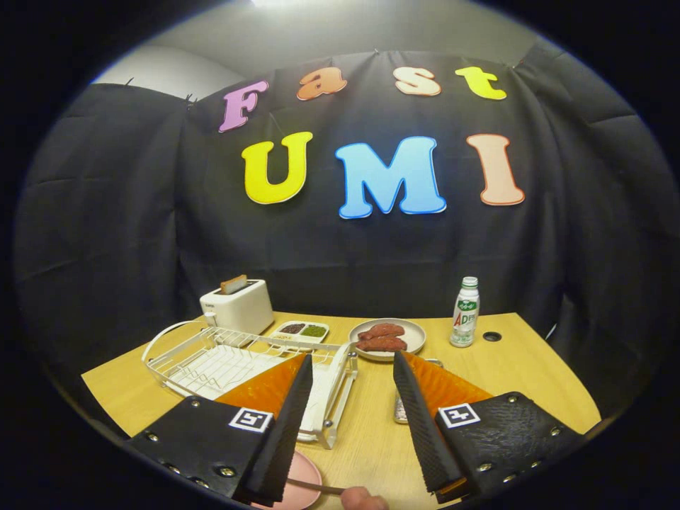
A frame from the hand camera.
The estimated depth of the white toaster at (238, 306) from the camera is 0.56 meters.
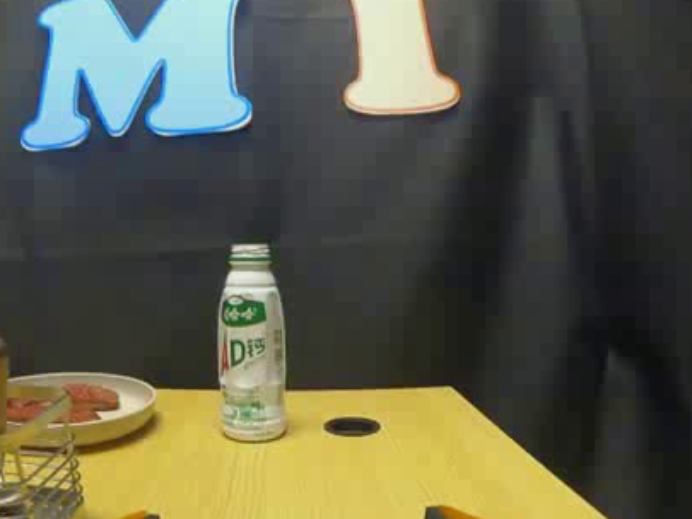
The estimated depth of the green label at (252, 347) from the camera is 0.49 meters.
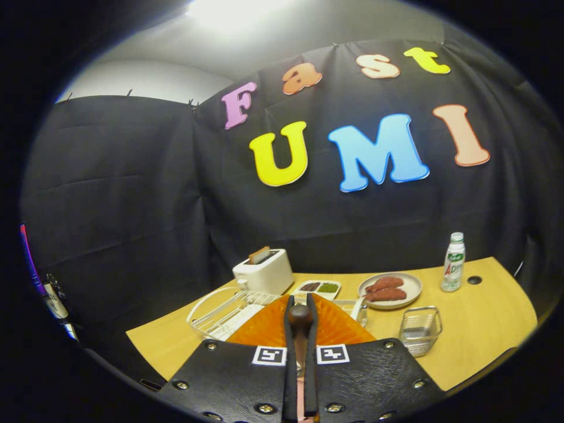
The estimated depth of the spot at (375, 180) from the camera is 0.65 meters.
